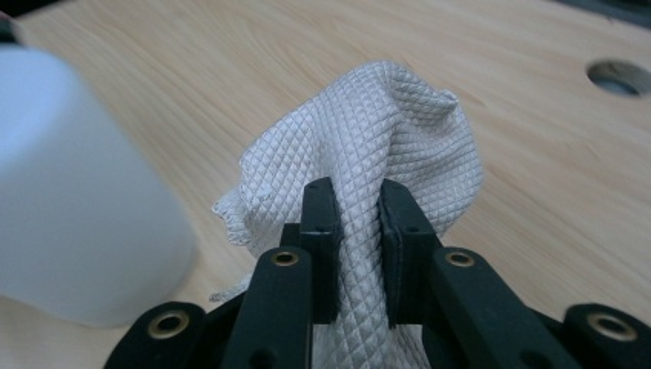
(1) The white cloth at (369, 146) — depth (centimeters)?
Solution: About 9.6 centimeters from the camera.
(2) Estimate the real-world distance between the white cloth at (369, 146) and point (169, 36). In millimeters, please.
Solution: ~356 millimeters
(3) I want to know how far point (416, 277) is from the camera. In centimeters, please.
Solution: Looks like 7.4 centimeters.
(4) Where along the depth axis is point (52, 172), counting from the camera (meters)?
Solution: Approximately 0.112 meters.
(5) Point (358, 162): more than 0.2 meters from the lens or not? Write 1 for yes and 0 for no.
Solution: 0
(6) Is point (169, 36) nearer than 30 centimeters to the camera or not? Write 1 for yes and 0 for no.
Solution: 0
